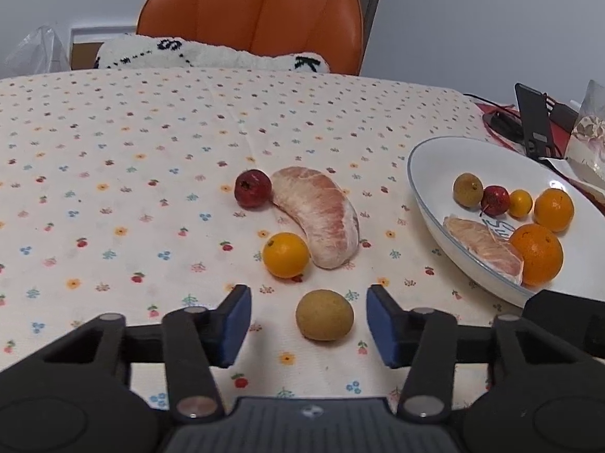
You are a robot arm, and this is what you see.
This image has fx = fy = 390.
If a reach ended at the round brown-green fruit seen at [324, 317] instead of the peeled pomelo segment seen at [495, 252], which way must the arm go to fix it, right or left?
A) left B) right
B) right
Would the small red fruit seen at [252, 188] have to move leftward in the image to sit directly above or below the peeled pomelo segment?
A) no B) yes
A) no
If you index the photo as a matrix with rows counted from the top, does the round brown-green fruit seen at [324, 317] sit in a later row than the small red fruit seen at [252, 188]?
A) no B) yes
B) yes
